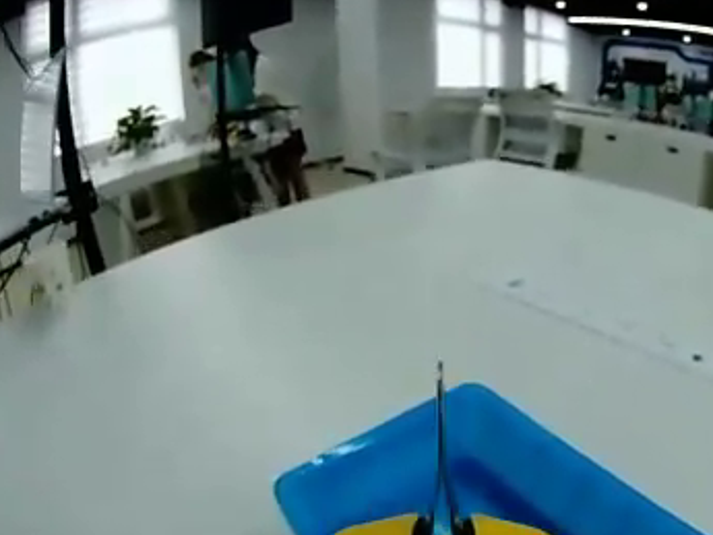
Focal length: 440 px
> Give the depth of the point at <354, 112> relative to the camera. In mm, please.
4216 millimeters
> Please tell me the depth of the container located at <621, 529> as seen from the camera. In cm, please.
13.9 centimeters
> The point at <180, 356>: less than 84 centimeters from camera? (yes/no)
Yes
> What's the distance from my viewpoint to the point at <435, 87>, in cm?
423.9 centimeters
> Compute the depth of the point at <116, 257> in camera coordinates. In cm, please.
186.8 centimeters
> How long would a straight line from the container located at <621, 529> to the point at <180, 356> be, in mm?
360 millimeters
